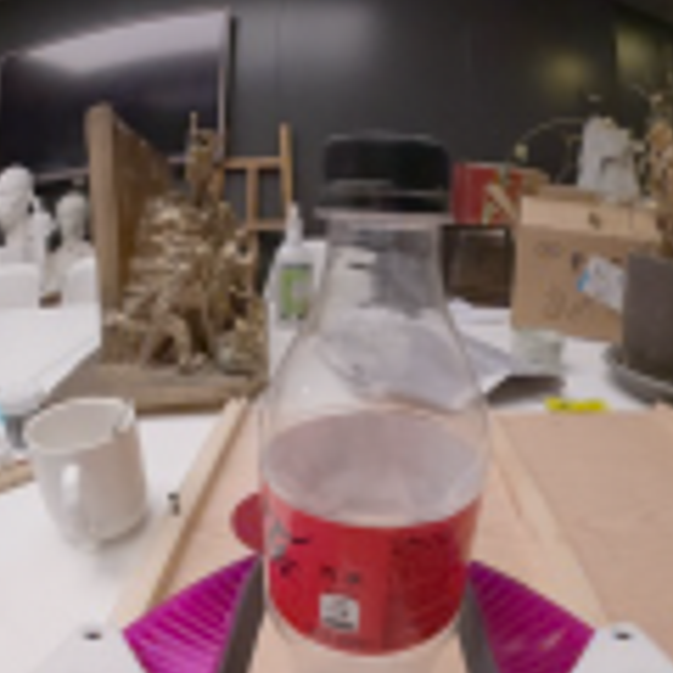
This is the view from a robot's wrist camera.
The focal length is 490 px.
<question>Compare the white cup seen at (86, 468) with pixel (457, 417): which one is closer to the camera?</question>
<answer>pixel (457, 417)</answer>
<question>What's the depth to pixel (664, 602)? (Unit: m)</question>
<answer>0.236 metres</answer>
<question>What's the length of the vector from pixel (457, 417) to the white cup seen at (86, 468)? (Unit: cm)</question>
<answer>27.7 centimetres</answer>
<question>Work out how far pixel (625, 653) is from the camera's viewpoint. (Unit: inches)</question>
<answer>2.9 inches</answer>
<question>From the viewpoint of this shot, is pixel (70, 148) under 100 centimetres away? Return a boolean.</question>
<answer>false</answer>
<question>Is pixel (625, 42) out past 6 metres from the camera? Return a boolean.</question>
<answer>false</answer>
